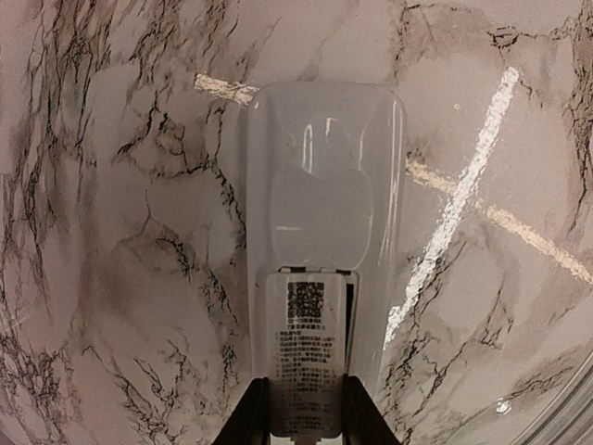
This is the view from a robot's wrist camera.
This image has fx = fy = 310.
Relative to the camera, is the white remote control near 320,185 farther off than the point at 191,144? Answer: No.
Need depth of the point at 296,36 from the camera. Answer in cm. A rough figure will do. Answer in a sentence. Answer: In this image, the depth of the point at 296,36 is roughly 9 cm.
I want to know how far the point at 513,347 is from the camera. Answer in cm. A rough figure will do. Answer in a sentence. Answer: In camera coordinates, the point at 513,347 has a depth of 11 cm.
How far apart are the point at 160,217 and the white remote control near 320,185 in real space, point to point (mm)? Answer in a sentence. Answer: The point at 160,217 and the white remote control near 320,185 sit about 69 mm from each other.
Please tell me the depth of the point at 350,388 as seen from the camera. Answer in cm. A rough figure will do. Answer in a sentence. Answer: The distance between the lens and the point at 350,388 is 8 cm.
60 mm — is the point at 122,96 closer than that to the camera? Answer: No.
